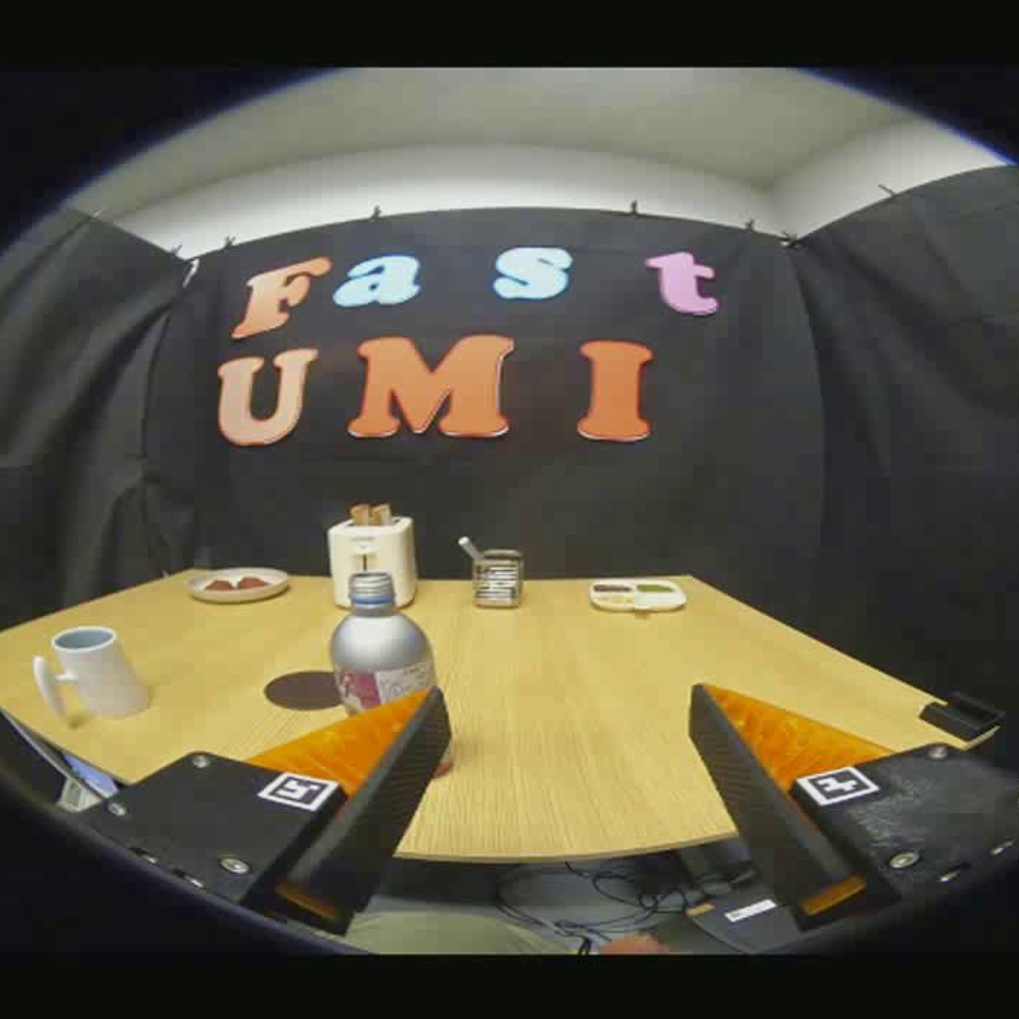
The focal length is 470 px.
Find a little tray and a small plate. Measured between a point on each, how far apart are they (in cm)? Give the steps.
Little tray: at (637, 595), depth ≈ 78.5 cm
Small plate: at (238, 583), depth ≈ 78.6 cm
Gap in the image plane ≈ 78.9 cm
Depth gap = 78.6 − 78.5 = 0.1 cm
Distance = √(gap in the image plane² + depth gap²) = √(78.9² + 0.1²) = 78.9 cm
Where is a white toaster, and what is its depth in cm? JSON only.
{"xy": [373, 558], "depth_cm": 71.2}
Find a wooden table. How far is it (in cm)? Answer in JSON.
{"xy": [571, 745], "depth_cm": 34.6}
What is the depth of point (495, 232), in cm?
90.1
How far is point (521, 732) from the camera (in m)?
0.369
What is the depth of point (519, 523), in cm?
97.0
